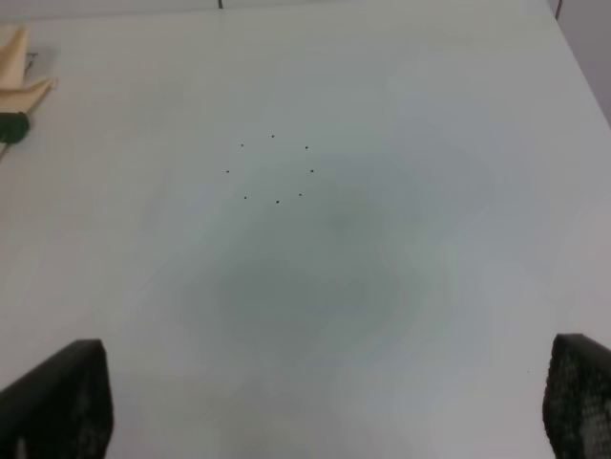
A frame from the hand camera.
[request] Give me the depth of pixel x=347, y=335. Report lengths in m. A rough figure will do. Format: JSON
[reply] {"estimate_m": 0.40}
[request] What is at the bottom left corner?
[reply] It is a black, rough-looking gripper finger.
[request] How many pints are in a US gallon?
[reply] There are 8 pints in a US gallon.
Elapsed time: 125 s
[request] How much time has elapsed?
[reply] 125 seconds have elapsed.
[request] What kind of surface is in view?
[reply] It is a smooth, pale whitish-grey surface.
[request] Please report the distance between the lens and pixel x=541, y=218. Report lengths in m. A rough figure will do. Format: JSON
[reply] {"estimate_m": 0.46}
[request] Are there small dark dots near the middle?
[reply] Yes, there are several small dark dots there.
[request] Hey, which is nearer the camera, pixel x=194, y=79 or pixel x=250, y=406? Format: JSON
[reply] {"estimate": "pixel x=250, y=406"}
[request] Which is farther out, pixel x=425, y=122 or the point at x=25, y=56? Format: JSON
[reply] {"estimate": "point at x=25, y=56"}
